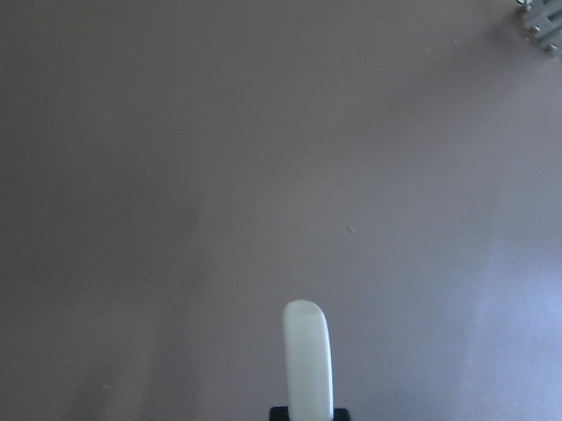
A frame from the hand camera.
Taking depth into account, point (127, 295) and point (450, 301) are 241 millimeters apart.
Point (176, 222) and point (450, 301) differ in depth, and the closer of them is point (176, 222).
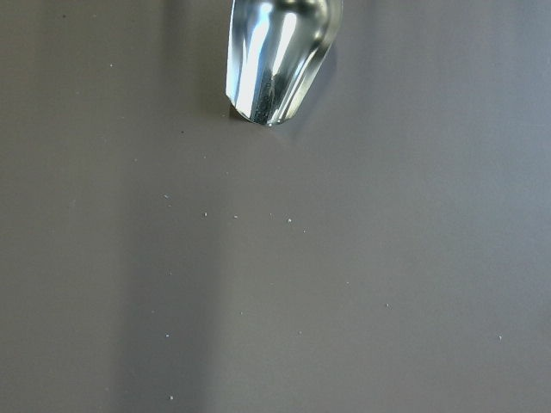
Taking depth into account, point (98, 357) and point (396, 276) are 293 millimeters apart.
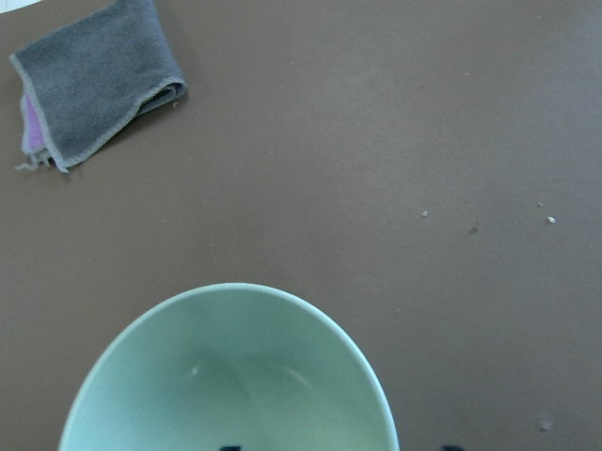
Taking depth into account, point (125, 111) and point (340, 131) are 153 millimeters apart.
